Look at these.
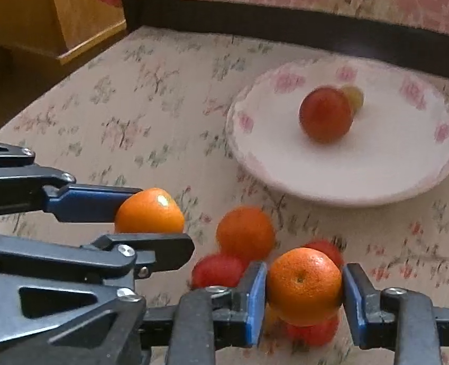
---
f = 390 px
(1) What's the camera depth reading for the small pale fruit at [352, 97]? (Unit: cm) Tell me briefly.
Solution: 31.3 centimeters.
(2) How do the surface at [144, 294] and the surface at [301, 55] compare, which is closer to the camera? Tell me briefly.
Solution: The surface at [144, 294] is closest.
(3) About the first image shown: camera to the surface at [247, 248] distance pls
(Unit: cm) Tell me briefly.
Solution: Its depth is about 23.5 centimeters.
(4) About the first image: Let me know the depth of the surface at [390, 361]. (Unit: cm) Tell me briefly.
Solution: 18.5 centimeters, roughly.
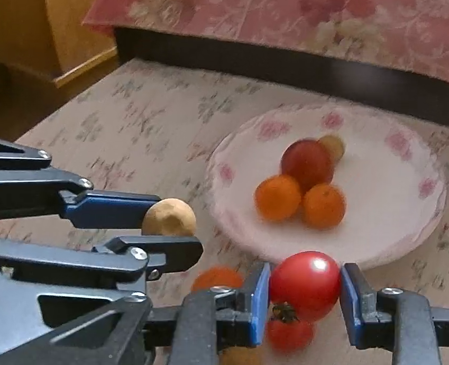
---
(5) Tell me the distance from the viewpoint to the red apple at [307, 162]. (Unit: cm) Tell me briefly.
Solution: Close to 28.8 centimeters.
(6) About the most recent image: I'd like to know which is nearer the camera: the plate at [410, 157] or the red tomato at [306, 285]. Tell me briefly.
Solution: Looks like the red tomato.
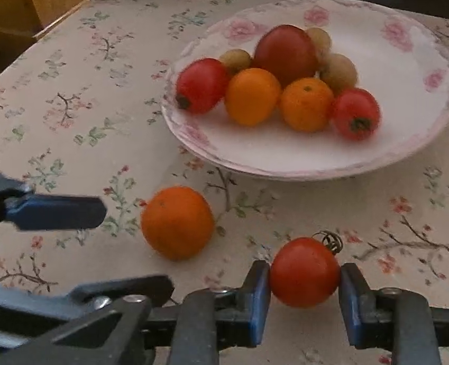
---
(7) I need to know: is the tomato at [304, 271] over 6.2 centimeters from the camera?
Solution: yes
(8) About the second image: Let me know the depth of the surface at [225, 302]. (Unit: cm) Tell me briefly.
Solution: That's 10.3 centimeters.
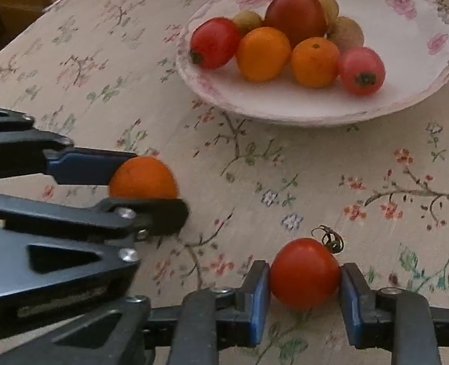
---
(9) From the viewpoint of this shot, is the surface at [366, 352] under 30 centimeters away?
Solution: yes
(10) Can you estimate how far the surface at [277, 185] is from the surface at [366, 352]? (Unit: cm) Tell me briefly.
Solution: Somewhere around 9.7 centimeters.
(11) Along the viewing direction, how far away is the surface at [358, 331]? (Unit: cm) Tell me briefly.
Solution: About 9.2 centimeters.
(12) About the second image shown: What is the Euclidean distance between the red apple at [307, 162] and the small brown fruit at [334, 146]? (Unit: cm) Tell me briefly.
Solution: Around 4.2 centimeters, point to point.
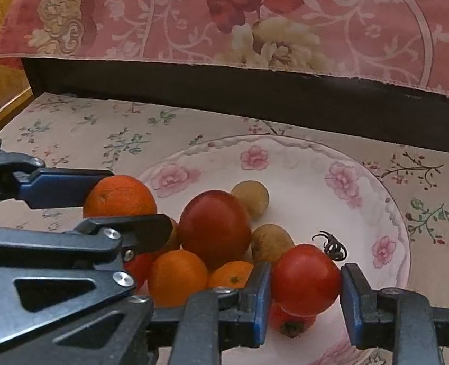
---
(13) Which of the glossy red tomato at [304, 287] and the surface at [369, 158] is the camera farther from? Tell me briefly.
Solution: the surface at [369, 158]
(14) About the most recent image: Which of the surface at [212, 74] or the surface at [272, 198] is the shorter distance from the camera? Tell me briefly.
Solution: It looks like the surface at [272, 198] is nearer.
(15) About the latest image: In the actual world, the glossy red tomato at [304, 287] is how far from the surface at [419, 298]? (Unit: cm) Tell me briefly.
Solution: Best guess: 4.8 centimeters.
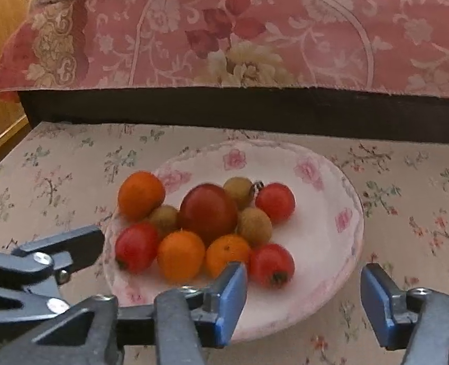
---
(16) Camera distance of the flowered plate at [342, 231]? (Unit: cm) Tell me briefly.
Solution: About 25.5 centimeters from the camera.
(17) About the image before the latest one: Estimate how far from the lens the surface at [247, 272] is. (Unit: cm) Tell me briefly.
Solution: I'd estimate 19.7 centimeters.
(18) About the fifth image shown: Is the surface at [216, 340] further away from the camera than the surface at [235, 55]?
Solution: no
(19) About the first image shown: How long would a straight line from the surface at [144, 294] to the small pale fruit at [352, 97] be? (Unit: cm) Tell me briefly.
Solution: approx 22.5 centimeters
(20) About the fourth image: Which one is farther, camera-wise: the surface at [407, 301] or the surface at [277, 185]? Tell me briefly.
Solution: The more distant is the surface at [277, 185].
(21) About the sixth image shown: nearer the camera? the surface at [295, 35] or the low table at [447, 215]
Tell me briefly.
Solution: The low table at [447, 215], it seems.
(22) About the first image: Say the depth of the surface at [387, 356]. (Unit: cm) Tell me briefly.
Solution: The camera is 18.8 centimeters from the surface at [387, 356].
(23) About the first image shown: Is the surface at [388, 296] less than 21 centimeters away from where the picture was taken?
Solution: yes
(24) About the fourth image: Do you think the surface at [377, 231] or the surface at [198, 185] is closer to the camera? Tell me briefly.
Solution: That would be the surface at [377, 231].
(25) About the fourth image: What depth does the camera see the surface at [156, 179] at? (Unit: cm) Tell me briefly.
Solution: Looks like 18.9 centimeters.
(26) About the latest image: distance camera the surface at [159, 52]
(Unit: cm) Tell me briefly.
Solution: 38.8 centimeters or so.
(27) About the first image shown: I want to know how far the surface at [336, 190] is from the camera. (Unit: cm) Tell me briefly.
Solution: The depth is 26.5 centimeters.
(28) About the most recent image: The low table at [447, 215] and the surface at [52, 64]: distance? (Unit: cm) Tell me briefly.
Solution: approx 46.6 centimeters
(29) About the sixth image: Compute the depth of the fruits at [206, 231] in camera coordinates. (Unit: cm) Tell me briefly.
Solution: Close to 26.7 centimeters.
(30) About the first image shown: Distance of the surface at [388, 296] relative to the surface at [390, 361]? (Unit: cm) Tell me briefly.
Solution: Straight line: 12.2 centimeters.
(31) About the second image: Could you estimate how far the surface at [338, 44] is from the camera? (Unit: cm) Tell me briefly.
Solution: Approximately 36.8 centimeters.
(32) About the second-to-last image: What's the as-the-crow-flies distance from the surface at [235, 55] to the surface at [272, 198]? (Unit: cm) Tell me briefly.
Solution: I get 12.5 centimeters.
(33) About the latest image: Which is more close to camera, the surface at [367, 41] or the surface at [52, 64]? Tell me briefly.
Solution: Pretty sure it's the surface at [367, 41].
